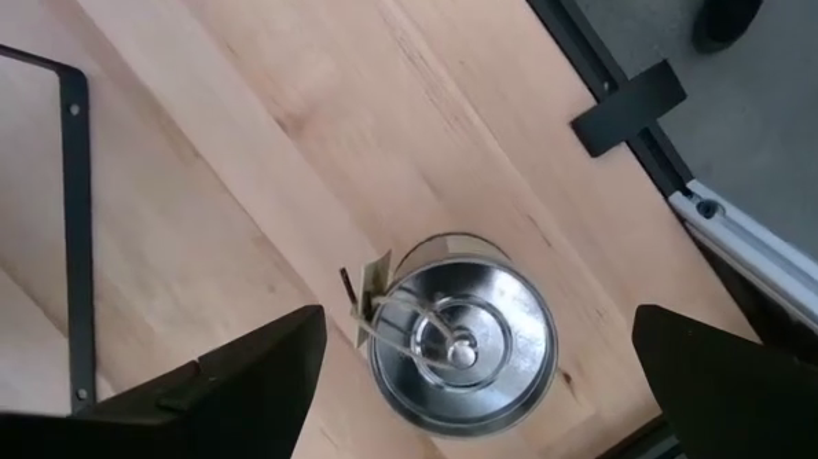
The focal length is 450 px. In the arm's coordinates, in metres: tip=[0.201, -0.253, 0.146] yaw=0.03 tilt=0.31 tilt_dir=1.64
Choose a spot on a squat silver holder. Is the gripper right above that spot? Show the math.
Squat silver holder: at (461, 349)
Going straight down, the gripper lands at: (473, 295)
Gap right in the picture ≈ -0.005 m
Gap up in the picture ≈ -0.020 m
Picture right, in the arm's axes = (cos(yaw), sin(yaw)) = (cos(0.03), sin(0.03)) = (1.000, 0.030)
Picture up, in the arm's axes = (-sin(yaw), cos(yaw)) = (-0.030, 1.000)
Move = gap right × picture right + gap up × picture up = -0.005 × (1.000, 0.030) + (-0.020) × (-0.030, 1.000) = (-0.004, -0.020) m
Target = tip + move = (0.201, -0.253) + (-0.004, -0.020) = (0.197, -0.273) m
Distance to move = √((-0.004)² + (-0.020)²) = 0.02040 m
Lined up (within 0.02 m)? 0.02040 ≥ 0.02, so no
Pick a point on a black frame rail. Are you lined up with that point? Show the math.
Black frame rail: at (76, 234)
Going straight down, the gripper lands at: (473, 295)
Gap right in the picture ≈ -0.231 m
Gap up in the picture ≈ 0.024 m
Picture right, in the arm's axes = (cos(yaw), sin(yaw)) = (cos(0.03), sin(0.03)) = (1.000, 0.030)
Picture up, in the arm's axes = (-sin(yaw), cos(yaw)) = (-0.030, 1.000)
Move = gap right × picture right + gap up × picture up = -0.231 × (1.000, 0.030) + 0.024 × (-0.030, 1.000) = (-0.232, 0.017) m
Target = tip + move = (0.201, -0.253) + (-0.232, 0.017) = (-0.031, -0.236) m
Distance to move = √((-0.232)² + 0.017²) = 0.233 m
Lined up (within 0.02 m)? 0.233 ≥ 0.02, so no
